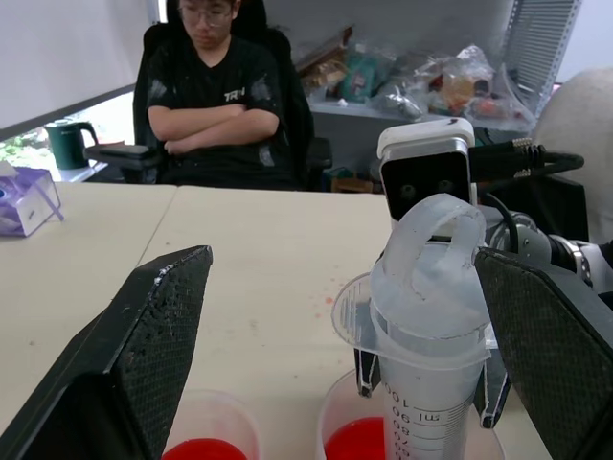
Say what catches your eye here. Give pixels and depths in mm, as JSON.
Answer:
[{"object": "person", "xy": [224, 96], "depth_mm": 1082}]

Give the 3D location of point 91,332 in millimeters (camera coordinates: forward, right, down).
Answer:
(62, -35, 16)

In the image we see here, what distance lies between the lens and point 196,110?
1.071 m

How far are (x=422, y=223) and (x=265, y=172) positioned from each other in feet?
3.326

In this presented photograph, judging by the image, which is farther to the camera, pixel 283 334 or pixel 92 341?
pixel 283 334

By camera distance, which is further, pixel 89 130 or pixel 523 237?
pixel 89 130

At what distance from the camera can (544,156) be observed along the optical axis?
0.584 ft

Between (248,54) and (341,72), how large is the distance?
0.536 metres

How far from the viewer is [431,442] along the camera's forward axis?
0.543 feet

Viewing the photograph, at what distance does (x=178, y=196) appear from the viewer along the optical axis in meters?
0.620

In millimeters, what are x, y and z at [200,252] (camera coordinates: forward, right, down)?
(92, -25, 5)

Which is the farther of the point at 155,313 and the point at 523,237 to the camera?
the point at 523,237

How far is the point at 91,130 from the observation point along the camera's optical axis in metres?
1.420

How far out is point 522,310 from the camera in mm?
79

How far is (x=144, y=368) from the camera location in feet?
0.211

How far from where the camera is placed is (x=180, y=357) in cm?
7.8

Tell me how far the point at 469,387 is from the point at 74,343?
13.6 centimetres
